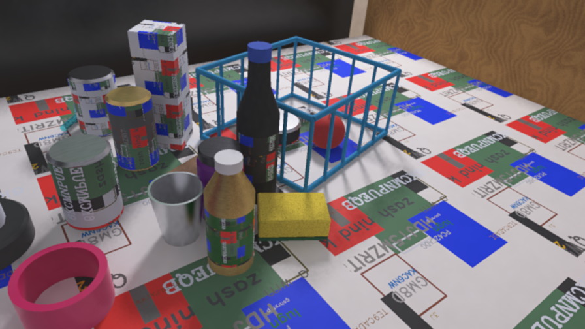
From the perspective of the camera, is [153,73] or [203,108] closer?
[153,73]

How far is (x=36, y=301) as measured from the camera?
458 millimetres

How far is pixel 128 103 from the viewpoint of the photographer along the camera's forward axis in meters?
0.602

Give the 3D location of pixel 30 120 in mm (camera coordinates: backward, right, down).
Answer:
(-778, -491, -83)

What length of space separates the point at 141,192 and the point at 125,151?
0.073 m

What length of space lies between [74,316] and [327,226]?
1.002ft

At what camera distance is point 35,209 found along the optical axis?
1.901ft

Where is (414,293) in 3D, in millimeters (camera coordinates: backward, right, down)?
(-502, 148, 156)

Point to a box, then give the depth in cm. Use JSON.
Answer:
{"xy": [164, 78], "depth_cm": 65.5}

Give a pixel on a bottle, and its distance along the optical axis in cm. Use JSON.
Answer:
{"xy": [229, 216], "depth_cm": 45.2}

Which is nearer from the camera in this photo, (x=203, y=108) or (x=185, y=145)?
(x=185, y=145)

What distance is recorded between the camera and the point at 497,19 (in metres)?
1.024

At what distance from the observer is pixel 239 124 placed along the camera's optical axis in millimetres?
556

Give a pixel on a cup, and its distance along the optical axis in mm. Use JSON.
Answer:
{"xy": [181, 215], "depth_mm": 501}

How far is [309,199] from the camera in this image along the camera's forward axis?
1.906 ft

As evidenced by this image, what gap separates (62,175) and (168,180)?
0.122 metres

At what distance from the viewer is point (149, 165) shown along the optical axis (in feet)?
2.200

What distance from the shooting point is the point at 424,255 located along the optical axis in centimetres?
55.6

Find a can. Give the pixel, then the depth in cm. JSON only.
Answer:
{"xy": [92, 98], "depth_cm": 69.9}

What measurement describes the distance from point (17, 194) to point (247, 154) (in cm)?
34.2

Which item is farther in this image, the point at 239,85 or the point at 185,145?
the point at 185,145
